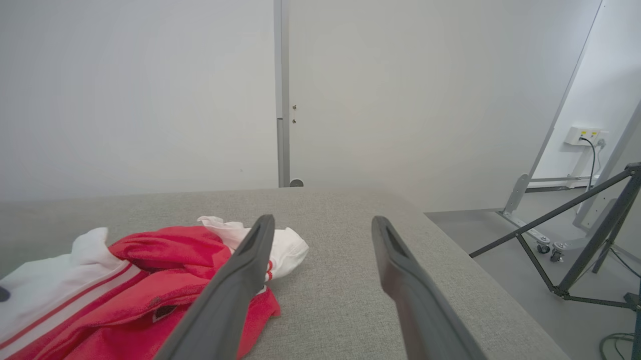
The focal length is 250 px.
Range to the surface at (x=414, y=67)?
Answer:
Around 0.669 metres.
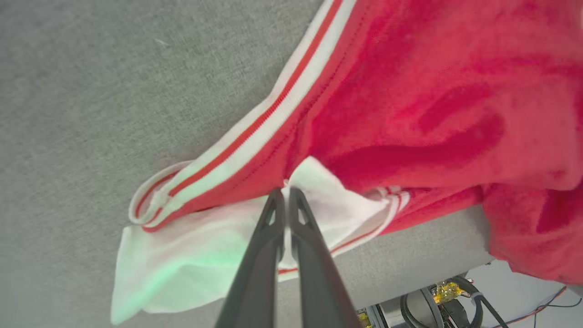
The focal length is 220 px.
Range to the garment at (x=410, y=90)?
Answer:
Around 0.099 metres.
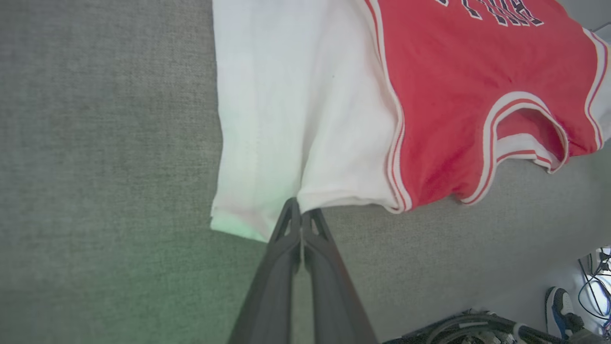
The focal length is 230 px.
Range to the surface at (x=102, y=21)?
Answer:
Around 0.102 metres.
